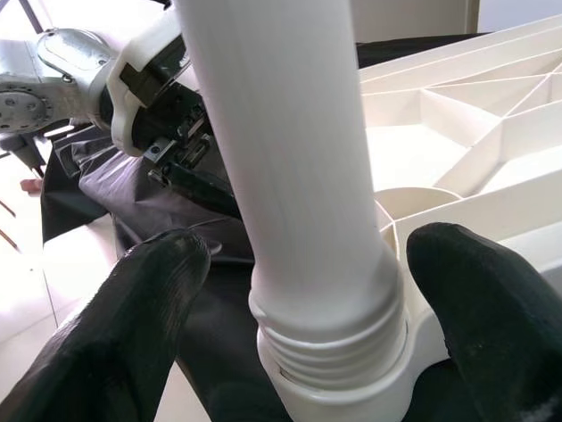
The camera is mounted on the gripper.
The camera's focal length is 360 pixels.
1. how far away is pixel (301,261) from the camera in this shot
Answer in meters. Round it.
0.09 meters.
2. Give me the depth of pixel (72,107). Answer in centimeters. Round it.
25 centimeters.
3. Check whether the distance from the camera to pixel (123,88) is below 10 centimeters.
No.
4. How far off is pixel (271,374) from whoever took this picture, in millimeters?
116 millimeters.
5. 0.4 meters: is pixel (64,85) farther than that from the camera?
No.
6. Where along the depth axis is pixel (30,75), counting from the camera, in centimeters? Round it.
24 centimeters.
